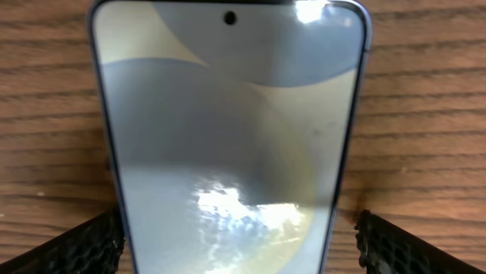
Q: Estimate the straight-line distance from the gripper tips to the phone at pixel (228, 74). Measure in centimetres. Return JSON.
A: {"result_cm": 5.8}
